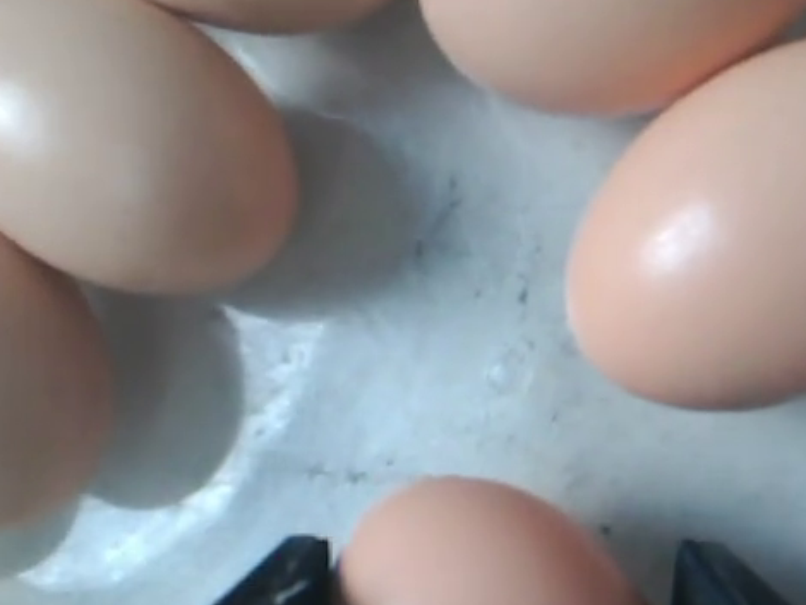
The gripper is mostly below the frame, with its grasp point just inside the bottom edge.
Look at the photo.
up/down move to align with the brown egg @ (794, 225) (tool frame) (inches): up: 2
